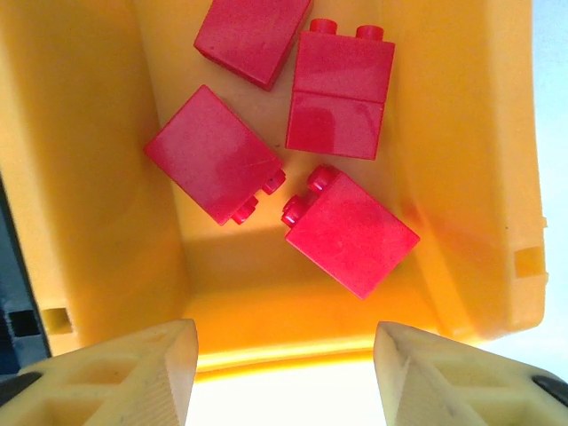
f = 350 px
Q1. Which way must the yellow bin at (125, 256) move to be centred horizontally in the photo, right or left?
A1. Right.

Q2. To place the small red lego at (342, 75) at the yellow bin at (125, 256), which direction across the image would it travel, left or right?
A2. Left.

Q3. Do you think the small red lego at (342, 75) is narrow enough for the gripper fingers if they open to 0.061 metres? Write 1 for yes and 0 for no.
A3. 1

